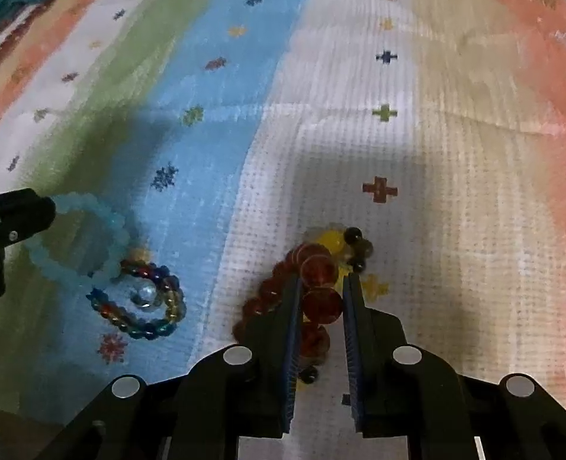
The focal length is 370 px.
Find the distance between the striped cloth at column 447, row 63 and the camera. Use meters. 0.240
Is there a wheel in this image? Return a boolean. False
